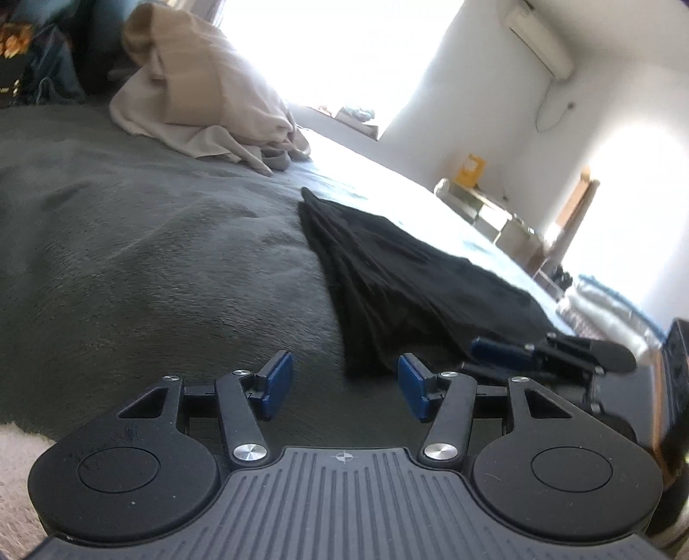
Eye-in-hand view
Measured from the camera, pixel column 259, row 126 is 1.5 feet away.
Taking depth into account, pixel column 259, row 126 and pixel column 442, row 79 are 7.3 feet apart.
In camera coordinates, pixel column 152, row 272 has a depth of 0.5 feet.
